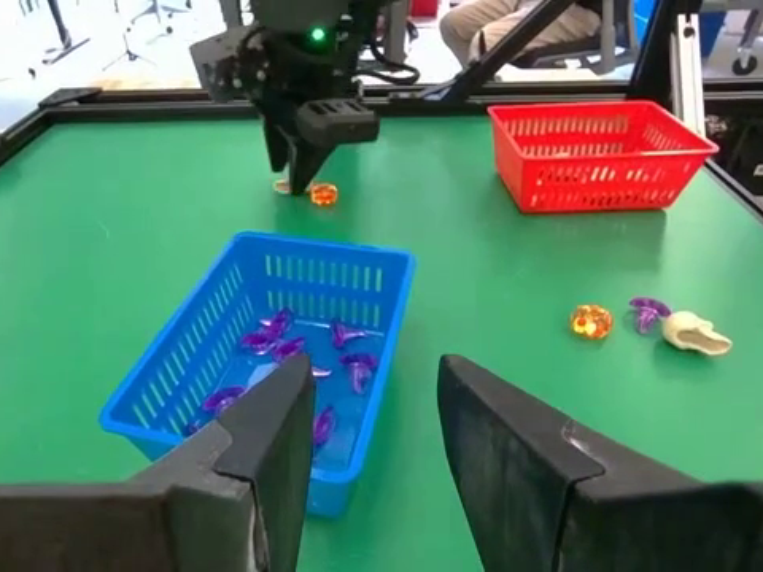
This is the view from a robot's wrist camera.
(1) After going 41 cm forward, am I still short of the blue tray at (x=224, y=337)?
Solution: No
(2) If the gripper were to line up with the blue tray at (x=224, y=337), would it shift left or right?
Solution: Left
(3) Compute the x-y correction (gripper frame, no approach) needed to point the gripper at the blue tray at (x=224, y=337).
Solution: 7.0 cm left, 7.3 cm down
